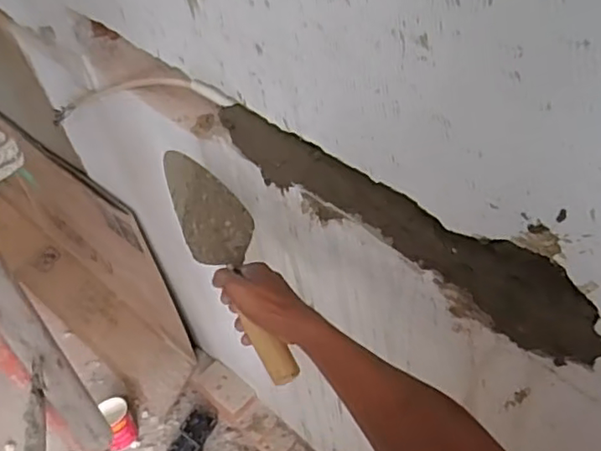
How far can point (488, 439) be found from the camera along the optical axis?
438 millimetres

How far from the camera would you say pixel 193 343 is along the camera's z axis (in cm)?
167.3

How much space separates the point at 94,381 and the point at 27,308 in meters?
1.251

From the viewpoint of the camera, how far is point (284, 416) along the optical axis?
1550mm

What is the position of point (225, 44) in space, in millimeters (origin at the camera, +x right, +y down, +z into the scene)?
(-77, -186, 613)

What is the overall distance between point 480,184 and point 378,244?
0.633 ft

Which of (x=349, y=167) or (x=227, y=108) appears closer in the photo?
(x=349, y=167)

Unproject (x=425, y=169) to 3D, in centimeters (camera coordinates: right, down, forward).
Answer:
(10.7, -4.8, 50.0)

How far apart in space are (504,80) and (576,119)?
0.173 ft

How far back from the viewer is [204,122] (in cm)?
81.4

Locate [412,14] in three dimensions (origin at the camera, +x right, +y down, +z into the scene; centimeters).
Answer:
(7.7, -14.5, 40.3)

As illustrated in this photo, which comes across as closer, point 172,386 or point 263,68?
point 263,68

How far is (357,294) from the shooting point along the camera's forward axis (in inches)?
29.69

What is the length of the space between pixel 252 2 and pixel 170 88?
0.360 m

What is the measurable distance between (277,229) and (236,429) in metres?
0.987

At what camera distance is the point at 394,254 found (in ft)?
2.044

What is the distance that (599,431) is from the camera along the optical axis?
1.791ft

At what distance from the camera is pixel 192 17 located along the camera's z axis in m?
0.629

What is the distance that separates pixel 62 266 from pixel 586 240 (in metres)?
1.908

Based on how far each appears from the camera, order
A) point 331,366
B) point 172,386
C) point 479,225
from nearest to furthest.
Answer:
1. point 479,225
2. point 331,366
3. point 172,386

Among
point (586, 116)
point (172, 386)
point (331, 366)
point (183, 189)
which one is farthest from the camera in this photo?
point (172, 386)

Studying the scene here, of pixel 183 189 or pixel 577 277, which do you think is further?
pixel 183 189

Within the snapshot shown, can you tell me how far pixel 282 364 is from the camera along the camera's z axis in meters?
0.613
